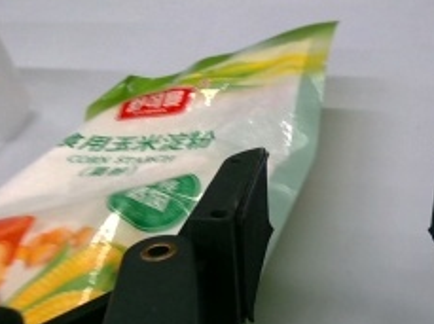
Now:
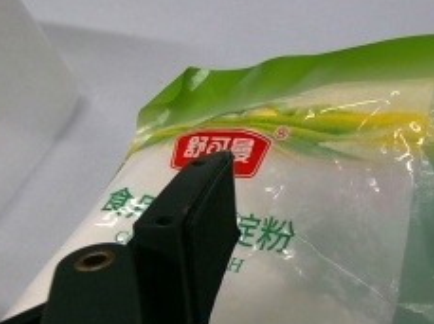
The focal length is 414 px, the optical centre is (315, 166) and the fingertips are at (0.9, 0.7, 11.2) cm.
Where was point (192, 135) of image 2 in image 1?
[134, 99]
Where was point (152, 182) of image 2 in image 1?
[102, 129]
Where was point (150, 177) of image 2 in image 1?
[101, 126]
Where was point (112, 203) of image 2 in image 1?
[67, 142]
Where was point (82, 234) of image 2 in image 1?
[39, 162]
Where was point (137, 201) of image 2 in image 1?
[88, 139]
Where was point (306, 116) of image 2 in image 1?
[222, 69]
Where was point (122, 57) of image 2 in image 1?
[70, 83]
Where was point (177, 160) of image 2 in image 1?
[122, 115]
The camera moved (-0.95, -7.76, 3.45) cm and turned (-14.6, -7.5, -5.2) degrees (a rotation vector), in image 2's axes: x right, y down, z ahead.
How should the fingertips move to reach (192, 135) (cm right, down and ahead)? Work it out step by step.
Match in image 1: (134, 99)
Lens distortion: small
Corrected for the turn = (134, 99) rotated by (14.6, 7.5, 5.2) degrees = (196, -25)
Parallax in y = -25 − 135 = -160 px
Pixels from centre = -25 − 166 = -191 px
Depth = (focal length × move down − pixels from centre × move ahead) / parallax = (414 × (-7.76) − (-191) × 3.45) / (-160) = (-3212.64 − (-658.95)) / (-160) = -2553.69 / (-160) = 16.0 cm
Right of the camera = (x − centre x) × depth / focal length = (192 − 315) × 16.0 / 414 = -4.8 cm
Down from the camera = (y − centre y) × depth / focal length = (135 − 166) × 16.0 / 414 = -1.2 cm
Offset = (right, down, depth) − fingertips = (-4.8, -1.2, 16.0) − (0.9, 0.7, 11.2) = (-5.7, -1.9, 4.8) cm
Between the fingers? no
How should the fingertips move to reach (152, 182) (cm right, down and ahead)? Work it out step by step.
Match in image 1: (102, 129)
Lens distortion: small
Corrected for the turn = (102, 129) rotated by (14.6, 7.5, 5.2) degrees = (165, 6)
Parallax in y = 6 − 182 = -176 px
Pixels from centre = 6 − 166 = -160 px
Depth = (focal length × move down − pixels from centre × move ahead) / parallax = (414 × (-7.76) − (-160) × 3.45) / (-176) = (-3212.64 − (-552)) / (-176) = -2660.64 / (-176) = 15.1 cm
Right of the camera = (x − centre x) × depth / focal length = (152 − 315) × 15.1 / 414 = -5.9 cm
Down from the camera = (y − centre y) × depth / focal length = (182 − 166) × 15.1 / 414 = 0.6 cm
Offset = (right, down, depth) − fingertips = (-5.9, 0.6, 15.1) − (0.9, 0.7, 11.2) = (-6.8, -0.1, 3.9) cm
Between the fingers? no
